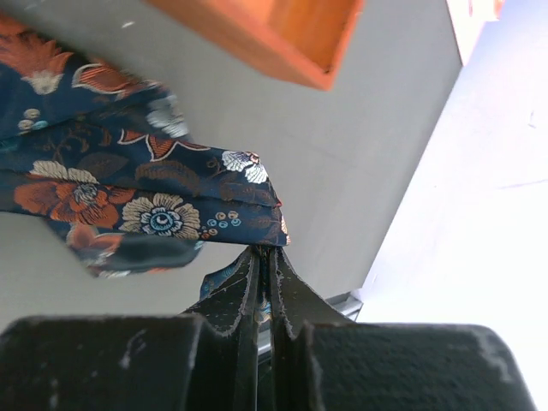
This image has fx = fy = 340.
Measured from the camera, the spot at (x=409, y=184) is 56 cm away.
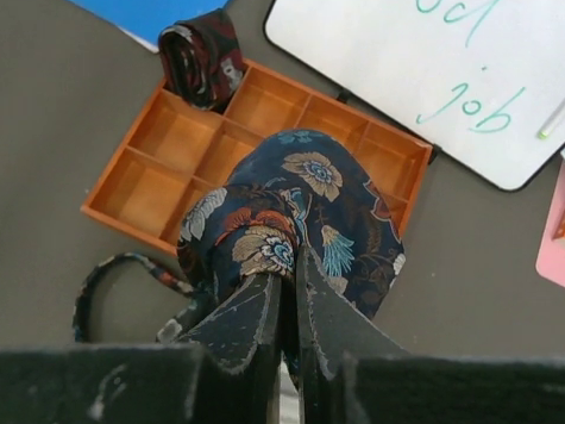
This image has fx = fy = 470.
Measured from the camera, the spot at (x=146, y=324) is 54 cm away.
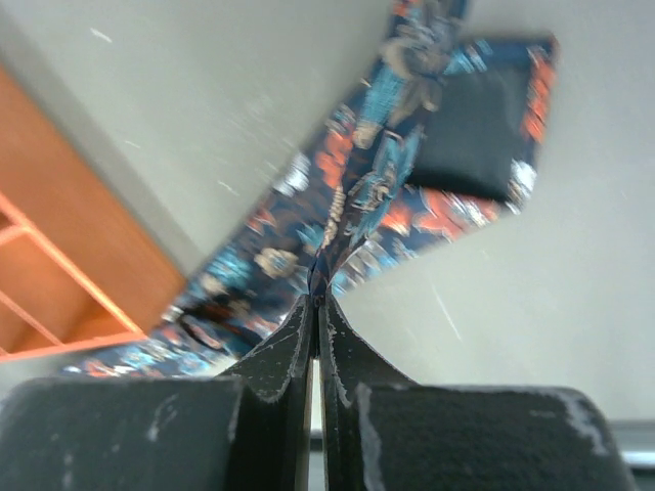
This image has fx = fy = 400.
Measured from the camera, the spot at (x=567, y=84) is 14 cm away.
